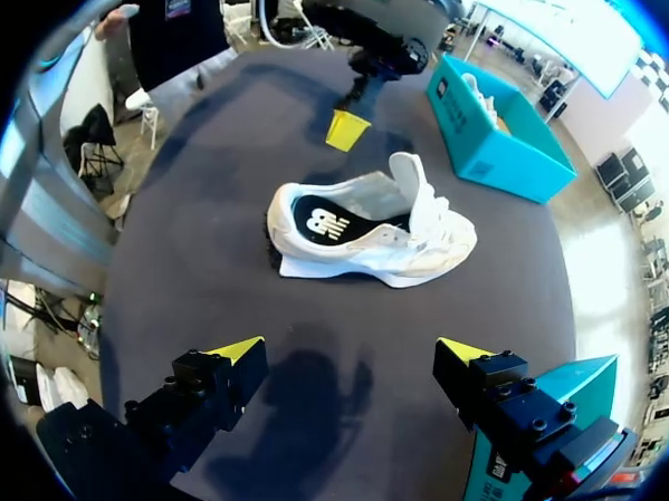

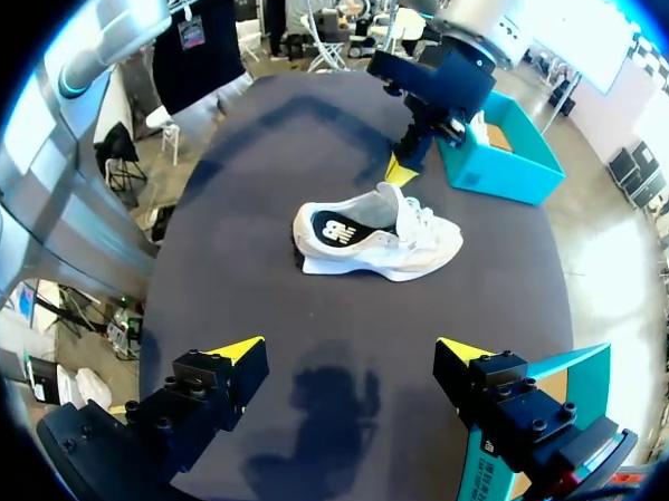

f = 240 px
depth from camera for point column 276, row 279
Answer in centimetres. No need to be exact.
40

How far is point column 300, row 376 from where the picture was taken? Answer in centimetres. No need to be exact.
33

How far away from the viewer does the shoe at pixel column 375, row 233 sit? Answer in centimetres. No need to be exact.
31

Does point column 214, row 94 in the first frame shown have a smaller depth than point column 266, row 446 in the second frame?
no

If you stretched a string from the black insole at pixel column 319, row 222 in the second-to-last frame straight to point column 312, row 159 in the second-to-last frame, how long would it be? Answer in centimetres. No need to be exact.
18

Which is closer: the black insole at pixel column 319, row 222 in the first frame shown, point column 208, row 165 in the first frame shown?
black insole at pixel column 319, row 222 in the first frame shown

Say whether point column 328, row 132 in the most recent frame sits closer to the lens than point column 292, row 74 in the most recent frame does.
yes

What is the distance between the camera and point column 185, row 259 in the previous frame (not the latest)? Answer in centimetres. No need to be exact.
30

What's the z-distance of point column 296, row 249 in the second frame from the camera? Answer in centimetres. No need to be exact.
42

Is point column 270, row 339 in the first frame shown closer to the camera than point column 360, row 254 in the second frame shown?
yes

